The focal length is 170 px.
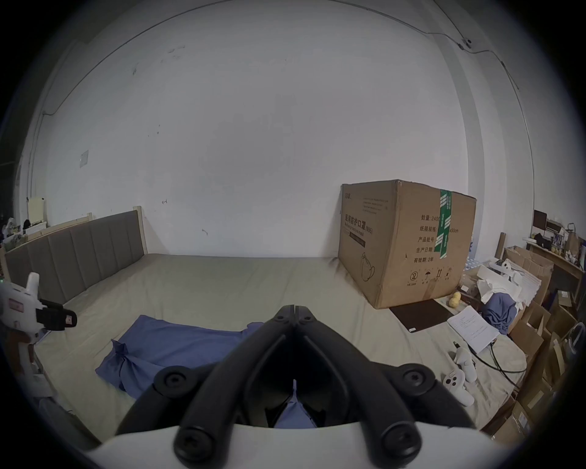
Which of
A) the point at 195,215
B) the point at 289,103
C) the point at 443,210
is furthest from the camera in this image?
the point at 195,215

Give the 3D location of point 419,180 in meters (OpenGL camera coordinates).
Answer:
(0.999, 0.429, -1.095)

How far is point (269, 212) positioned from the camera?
1107mm

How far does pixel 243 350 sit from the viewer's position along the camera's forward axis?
64mm

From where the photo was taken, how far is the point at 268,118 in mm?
955

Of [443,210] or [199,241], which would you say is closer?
[443,210]

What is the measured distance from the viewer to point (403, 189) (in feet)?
1.62

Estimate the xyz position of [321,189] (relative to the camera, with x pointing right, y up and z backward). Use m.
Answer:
(0.187, 0.296, -1.091)

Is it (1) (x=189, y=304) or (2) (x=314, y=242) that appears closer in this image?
(1) (x=189, y=304)

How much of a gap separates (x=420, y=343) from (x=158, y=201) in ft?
5.44

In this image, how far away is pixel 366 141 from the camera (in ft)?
3.34

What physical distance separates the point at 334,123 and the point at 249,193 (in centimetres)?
73.4

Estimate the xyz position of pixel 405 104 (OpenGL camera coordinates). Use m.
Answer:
(0.894, 1.038, -0.927)

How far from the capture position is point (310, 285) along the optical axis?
79.6 centimetres

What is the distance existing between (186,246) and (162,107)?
1128 mm

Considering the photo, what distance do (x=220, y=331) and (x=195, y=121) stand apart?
1265mm

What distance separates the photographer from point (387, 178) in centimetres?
108.9

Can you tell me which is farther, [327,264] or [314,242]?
[314,242]

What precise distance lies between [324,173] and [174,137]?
110.5 centimetres

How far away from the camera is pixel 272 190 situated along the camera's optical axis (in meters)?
1.08

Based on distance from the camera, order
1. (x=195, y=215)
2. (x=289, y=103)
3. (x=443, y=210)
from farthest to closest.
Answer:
1. (x=195, y=215)
2. (x=289, y=103)
3. (x=443, y=210)

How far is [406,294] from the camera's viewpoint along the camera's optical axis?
0.59 meters

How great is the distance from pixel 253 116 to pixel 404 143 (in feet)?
3.63
